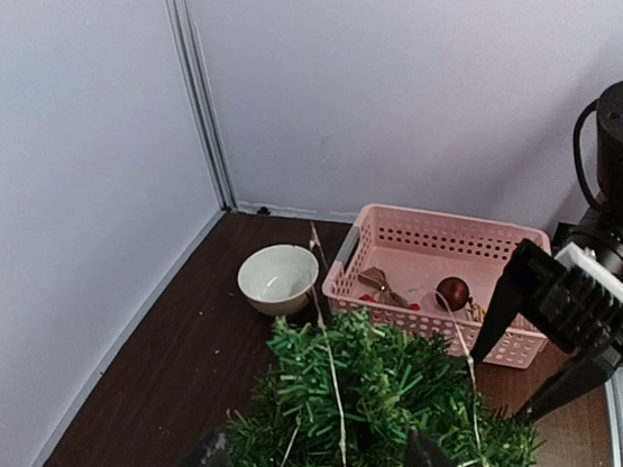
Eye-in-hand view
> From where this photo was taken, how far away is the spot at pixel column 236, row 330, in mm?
536mm or so.
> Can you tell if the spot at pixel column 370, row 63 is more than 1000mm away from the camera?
no
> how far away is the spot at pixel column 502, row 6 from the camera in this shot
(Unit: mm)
Somewhere near 448mm.
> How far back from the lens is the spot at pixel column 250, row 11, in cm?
Roughly 57.9cm.
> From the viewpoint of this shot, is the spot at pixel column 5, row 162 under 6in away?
no
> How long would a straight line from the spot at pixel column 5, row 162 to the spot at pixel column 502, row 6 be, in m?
Just about 0.711m.
